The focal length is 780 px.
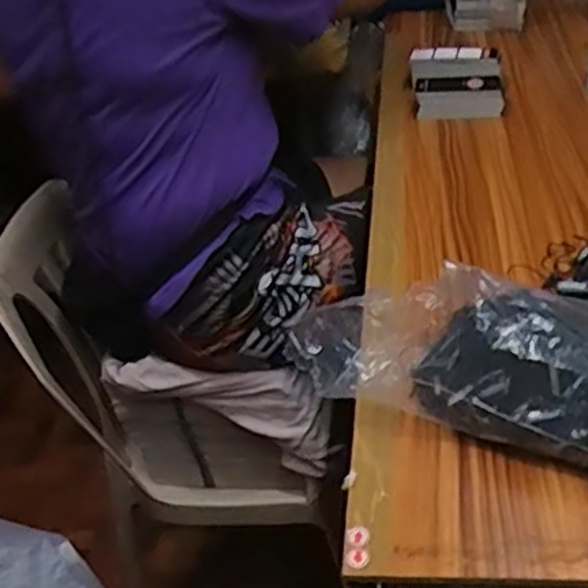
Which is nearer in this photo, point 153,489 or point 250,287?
point 250,287

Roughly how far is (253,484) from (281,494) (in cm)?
4.7

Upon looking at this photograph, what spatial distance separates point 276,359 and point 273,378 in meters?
0.032

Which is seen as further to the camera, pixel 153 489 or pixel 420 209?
pixel 153 489

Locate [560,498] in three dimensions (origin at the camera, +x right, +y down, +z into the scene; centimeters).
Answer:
(18.4, 14.2, 53.9)

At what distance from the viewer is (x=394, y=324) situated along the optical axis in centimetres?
70.6

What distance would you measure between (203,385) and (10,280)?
0.311 meters

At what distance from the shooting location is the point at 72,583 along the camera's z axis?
620mm

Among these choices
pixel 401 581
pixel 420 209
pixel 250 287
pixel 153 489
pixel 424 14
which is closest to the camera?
pixel 401 581

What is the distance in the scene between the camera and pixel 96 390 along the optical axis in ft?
3.743

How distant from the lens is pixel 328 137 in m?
1.326

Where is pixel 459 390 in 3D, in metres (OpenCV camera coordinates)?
(0.124, 0.073, 0.585)

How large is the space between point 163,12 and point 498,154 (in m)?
0.425

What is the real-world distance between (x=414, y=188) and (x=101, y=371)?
0.504 m

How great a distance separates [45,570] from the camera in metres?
0.624

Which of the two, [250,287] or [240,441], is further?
[240,441]

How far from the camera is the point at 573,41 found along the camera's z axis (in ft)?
3.901

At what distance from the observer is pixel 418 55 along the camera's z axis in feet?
3.508

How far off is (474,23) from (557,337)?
2.791 ft

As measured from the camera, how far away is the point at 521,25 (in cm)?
124.0

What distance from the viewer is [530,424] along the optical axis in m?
0.546

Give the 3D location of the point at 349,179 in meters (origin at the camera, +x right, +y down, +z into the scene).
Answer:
(0.096, -0.196, 1.324)

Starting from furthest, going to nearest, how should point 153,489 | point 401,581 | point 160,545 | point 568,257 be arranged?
point 160,545
point 153,489
point 568,257
point 401,581
